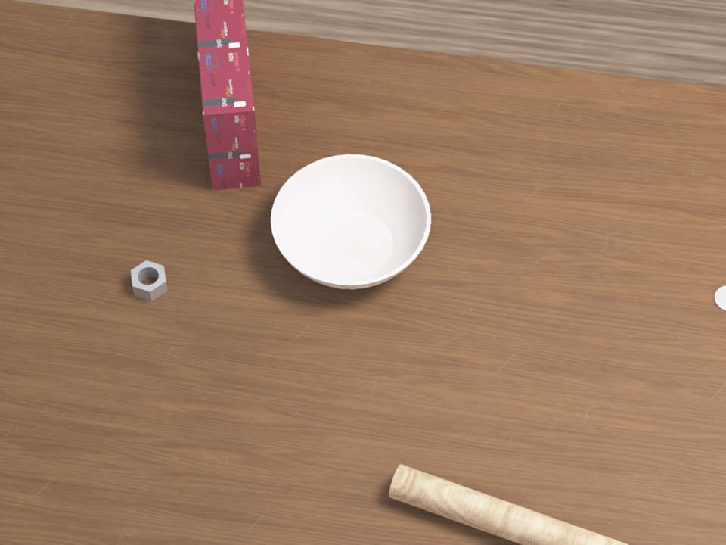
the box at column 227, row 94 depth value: 1.43 m
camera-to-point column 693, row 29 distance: 2.45 m
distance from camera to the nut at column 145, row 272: 1.45 m
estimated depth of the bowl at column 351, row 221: 1.48 m
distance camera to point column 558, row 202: 1.49 m
